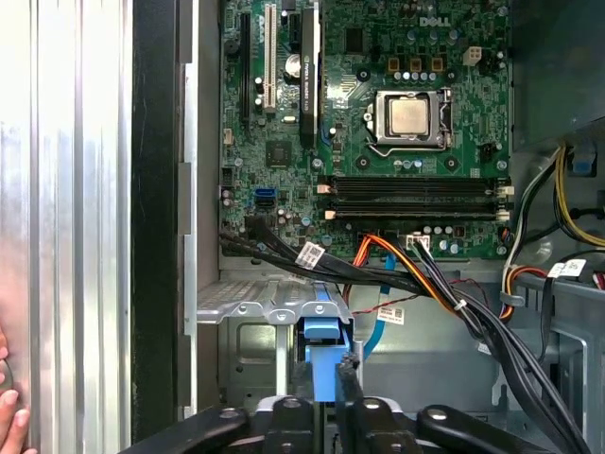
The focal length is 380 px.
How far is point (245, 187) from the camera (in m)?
0.313
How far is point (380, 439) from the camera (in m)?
0.089
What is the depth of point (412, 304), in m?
0.335
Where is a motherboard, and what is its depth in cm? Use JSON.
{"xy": [366, 108], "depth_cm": 31.5}
